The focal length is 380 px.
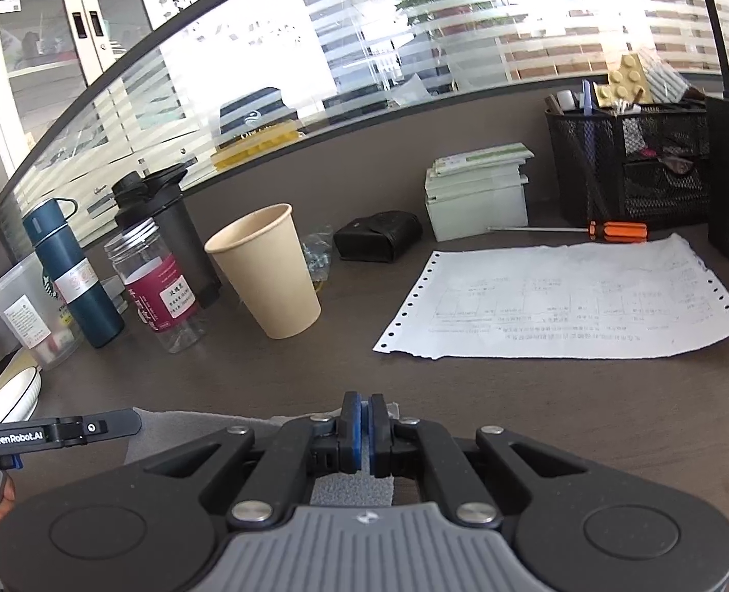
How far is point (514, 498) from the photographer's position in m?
0.062

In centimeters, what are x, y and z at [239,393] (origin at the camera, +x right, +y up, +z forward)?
(-9.2, -7.1, 26.3)

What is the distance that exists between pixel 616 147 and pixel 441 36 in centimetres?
20.1

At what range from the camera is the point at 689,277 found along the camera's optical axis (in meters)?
0.191

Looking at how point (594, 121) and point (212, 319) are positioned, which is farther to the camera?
point (212, 319)

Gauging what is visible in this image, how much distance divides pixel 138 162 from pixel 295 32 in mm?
284

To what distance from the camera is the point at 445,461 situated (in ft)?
0.240

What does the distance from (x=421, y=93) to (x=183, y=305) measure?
32.0cm

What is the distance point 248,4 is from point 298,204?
25.1 cm

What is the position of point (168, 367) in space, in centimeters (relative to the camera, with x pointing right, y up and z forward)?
(-19.4, -6.9, 33.6)

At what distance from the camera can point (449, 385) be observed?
0.676 feet

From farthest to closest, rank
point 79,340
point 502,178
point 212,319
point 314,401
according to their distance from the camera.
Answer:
point 79,340, point 212,319, point 502,178, point 314,401

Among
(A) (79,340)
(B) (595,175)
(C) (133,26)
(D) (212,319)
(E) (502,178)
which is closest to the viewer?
(B) (595,175)

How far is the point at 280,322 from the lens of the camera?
0.989 feet

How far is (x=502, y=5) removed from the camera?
0.914ft

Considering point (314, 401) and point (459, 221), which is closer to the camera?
point (314, 401)

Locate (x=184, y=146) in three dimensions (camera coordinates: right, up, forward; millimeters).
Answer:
(-232, 194, 426)

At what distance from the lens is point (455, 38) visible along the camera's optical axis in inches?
12.21

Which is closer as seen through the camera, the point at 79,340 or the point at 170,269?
the point at 170,269

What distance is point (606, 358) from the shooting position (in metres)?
0.176

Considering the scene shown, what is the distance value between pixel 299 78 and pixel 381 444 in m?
0.393

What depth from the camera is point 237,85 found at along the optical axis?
37.6cm

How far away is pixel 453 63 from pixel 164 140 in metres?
0.367
